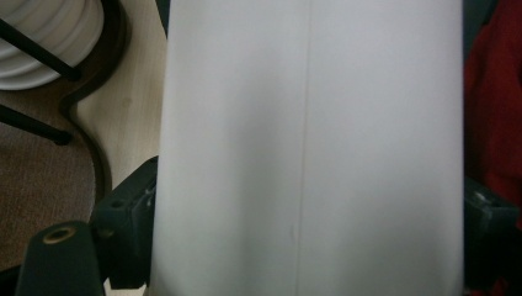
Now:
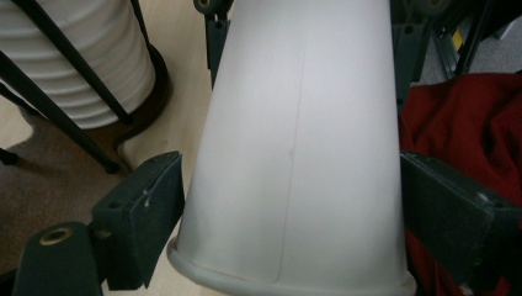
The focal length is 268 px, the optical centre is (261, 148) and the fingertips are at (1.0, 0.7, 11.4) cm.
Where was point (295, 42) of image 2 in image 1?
out of view
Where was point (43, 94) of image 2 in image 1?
out of view
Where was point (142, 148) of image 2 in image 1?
[100, 110]
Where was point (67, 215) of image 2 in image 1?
[13, 198]
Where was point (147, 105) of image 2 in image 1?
[97, 53]
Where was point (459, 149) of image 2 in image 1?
[493, 91]
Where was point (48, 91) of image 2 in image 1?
out of view
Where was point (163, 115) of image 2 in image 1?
[121, 66]
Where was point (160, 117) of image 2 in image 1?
[119, 69]
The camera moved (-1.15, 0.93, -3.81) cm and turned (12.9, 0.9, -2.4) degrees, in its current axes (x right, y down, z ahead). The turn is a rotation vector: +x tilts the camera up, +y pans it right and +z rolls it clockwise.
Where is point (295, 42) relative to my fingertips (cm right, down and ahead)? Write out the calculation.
Match in image 1: out of view, so can't triangulate
Estimated depth ≈ 7.8 cm
Right of the camera = (x - centre x) * depth / focal length = (295 - 261) * 7.8 / 268 = 1.0 cm
Down from the camera = (y - centre y) * depth / focal length = (42 - 148) * 7.8 / 268 = -3.1 cm
Offset = (right, down, depth) - fingertips = (1.0, -3.1, 7.8) - (1.0, 0.7, 11.4) = (0.0, -3.8, -3.6) cm
Between the fingers? no
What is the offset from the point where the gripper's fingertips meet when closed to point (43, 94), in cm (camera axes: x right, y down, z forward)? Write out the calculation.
Match in image 1: out of view, so can't triangulate
Estimated depth ≈ 10.8 cm
Right of the camera = (x - centre x) * depth / focal length = (43 - 261) * 10.8 / 268 = -8.8 cm
Down from the camera = (y - centre y) * depth / focal length = (94 - 148) * 10.8 / 268 = -2.2 cm
Offset = (right, down, depth) - fingertips = (-8.8, -2.2, 10.8) - (1.0, 0.7, 11.4) = (-9.8, -2.9, -0.6) cm
Between the fingers? no
